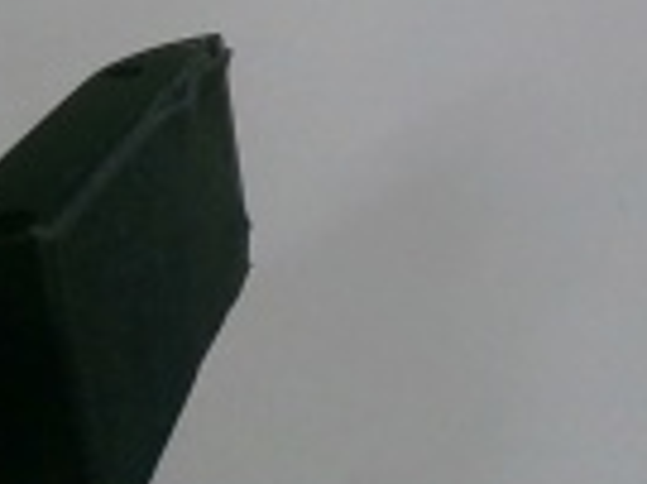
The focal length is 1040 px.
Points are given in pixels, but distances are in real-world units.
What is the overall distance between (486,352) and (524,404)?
1.2 cm

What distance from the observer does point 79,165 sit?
0.275ft

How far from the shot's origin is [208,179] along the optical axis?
101mm

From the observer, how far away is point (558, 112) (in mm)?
221

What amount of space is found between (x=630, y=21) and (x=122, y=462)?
0.611 ft

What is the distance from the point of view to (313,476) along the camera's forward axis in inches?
7.08

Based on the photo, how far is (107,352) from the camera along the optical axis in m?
0.083

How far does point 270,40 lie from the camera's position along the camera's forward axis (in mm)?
219

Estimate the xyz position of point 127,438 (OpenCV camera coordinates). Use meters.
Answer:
(-0.015, 0.015, 0.087)

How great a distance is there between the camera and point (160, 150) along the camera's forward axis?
0.301ft

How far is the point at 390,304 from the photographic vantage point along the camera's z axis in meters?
0.195

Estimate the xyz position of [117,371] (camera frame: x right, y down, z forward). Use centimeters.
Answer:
(-1.5, 1.0, 8.5)

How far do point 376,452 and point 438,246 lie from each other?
4.2 cm

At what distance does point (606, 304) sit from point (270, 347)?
65 mm

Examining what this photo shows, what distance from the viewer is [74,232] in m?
0.078

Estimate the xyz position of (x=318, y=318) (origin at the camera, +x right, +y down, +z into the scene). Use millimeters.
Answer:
(0, 13, 192)

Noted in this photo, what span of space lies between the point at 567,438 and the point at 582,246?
40mm
